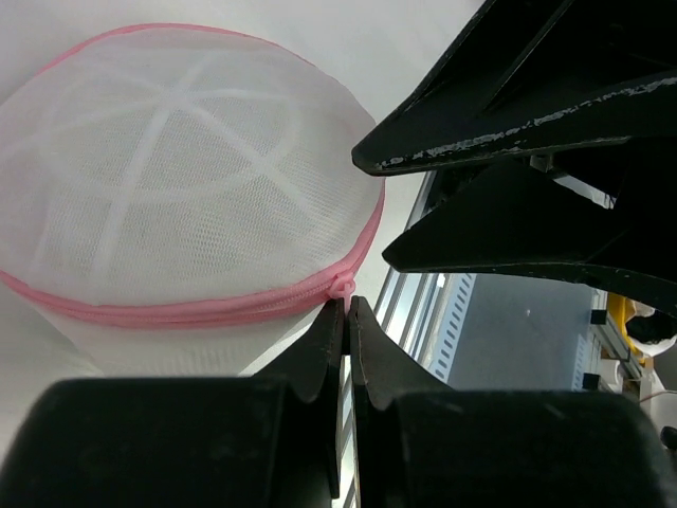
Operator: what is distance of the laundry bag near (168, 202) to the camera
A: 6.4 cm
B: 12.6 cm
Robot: B
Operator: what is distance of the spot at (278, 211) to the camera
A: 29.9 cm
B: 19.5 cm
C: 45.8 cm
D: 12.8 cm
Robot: D
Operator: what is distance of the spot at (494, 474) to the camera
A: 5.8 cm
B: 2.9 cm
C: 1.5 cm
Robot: B
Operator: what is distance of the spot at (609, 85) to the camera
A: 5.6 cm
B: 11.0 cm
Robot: B
